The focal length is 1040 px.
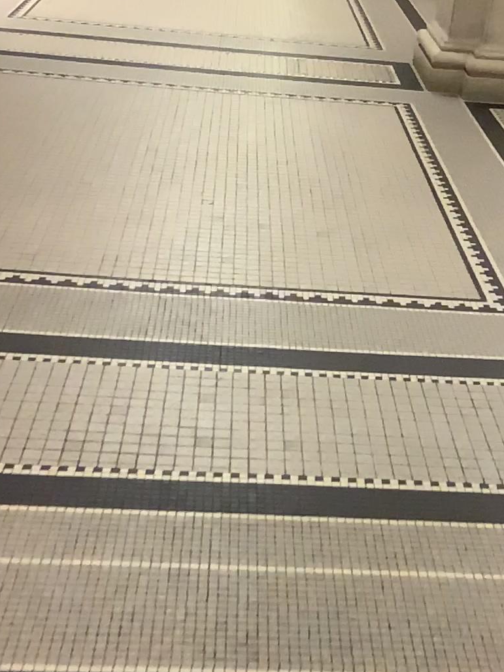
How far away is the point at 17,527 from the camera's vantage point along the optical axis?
222 centimetres

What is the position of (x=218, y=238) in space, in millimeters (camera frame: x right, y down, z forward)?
(-118, -349, 3782)

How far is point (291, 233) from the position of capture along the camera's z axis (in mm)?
3878

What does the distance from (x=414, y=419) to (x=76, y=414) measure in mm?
873

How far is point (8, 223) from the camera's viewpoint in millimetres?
3776

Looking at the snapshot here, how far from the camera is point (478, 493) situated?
243 cm

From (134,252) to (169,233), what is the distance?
22 centimetres

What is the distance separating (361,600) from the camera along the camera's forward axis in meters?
2.07

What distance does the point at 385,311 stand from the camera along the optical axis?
3.32 metres

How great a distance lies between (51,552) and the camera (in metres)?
2.15

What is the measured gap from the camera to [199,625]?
1.98 m

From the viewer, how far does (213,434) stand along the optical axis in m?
2.59

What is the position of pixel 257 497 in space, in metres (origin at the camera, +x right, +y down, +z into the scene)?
(0.01, 0.37, 2.35)

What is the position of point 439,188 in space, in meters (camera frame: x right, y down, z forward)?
(0.79, -0.62, 4.43)
